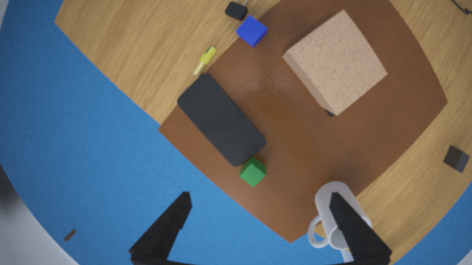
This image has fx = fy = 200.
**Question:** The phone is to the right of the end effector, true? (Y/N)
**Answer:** N

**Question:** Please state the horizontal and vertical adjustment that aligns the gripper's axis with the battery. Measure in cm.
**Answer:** left 8.4 centimeters, up 11.2 centimeters

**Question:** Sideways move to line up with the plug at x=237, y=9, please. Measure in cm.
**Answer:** left 3.5 centimeters

